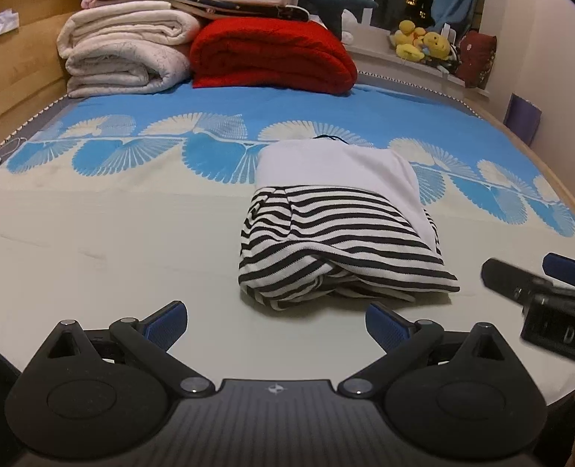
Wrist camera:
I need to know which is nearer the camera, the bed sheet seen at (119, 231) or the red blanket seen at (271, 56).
the bed sheet
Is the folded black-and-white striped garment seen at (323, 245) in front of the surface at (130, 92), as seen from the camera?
yes
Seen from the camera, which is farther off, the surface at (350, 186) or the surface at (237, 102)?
the surface at (237, 102)
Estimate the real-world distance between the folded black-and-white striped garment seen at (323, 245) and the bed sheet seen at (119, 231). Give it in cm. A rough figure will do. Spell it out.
thirty centimetres
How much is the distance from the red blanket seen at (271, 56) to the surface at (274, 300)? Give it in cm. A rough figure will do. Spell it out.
eighty-two centimetres
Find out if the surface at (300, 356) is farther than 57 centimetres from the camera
no
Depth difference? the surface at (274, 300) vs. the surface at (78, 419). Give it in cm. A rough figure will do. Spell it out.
twenty-four centimetres
